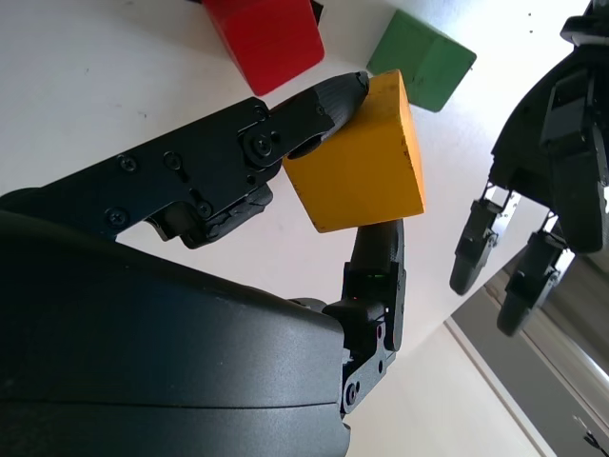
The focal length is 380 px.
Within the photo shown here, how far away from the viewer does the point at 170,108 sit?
246mm

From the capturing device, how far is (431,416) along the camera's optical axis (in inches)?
41.77

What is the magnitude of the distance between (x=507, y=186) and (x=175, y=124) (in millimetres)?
249

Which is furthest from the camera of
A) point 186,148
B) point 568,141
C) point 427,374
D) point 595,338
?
point 595,338

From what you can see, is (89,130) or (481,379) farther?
(481,379)

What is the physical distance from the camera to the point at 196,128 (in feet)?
0.274

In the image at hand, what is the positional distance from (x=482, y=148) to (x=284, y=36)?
0.315 metres

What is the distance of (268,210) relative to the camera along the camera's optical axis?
354mm

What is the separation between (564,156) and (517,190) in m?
0.076

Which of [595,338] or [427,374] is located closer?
[427,374]

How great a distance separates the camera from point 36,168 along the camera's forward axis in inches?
9.38

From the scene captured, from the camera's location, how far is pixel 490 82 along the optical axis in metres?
0.356

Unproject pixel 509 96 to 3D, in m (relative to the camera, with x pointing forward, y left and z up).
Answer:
(0.381, -0.202, 0.136)

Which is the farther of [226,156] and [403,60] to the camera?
[403,60]

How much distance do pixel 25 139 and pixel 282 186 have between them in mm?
186

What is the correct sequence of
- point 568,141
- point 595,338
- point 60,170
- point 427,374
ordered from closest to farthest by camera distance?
point 568,141 → point 60,170 → point 427,374 → point 595,338

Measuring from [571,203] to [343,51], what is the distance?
0.589ft

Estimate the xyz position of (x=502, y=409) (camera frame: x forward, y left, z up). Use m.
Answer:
(1.260, -0.648, -0.613)

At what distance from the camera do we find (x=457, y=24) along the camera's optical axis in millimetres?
294

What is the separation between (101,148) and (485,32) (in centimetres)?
31.3

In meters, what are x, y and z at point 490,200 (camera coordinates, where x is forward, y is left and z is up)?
(0.310, -0.148, 0.024)

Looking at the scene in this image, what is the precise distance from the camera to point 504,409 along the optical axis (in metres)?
1.268

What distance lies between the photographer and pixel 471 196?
48.9 cm
